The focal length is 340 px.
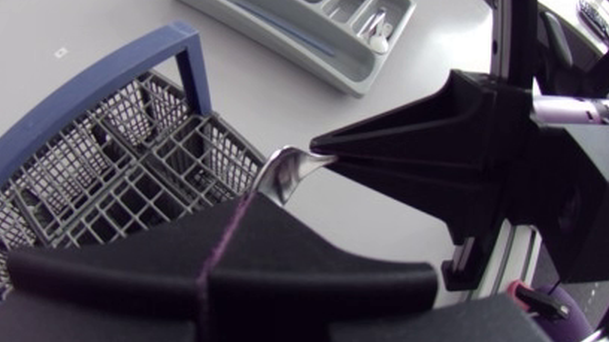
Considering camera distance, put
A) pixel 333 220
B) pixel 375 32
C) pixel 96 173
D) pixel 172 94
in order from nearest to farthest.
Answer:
pixel 96 173 < pixel 172 94 < pixel 333 220 < pixel 375 32

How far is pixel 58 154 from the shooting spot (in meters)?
0.21

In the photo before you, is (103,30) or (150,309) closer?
(150,309)

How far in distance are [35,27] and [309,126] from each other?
461 millimetres

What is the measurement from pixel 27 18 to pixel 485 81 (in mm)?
623

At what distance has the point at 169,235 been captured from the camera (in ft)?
0.21

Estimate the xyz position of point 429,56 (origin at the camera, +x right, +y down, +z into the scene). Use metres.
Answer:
(0.216, -0.185, 0.524)

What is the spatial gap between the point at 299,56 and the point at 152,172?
25.7 cm

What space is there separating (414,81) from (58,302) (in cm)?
51.6

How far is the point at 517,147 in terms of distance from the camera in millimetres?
124

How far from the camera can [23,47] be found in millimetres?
355

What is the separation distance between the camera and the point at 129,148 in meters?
0.22

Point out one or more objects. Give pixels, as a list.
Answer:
- spoon (293, 169)

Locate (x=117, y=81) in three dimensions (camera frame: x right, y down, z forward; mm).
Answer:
(-87, -40, 137)

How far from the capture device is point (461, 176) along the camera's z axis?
0.14m

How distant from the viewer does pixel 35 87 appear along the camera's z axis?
337mm

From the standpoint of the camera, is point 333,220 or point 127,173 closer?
point 127,173

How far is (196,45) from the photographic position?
176 millimetres
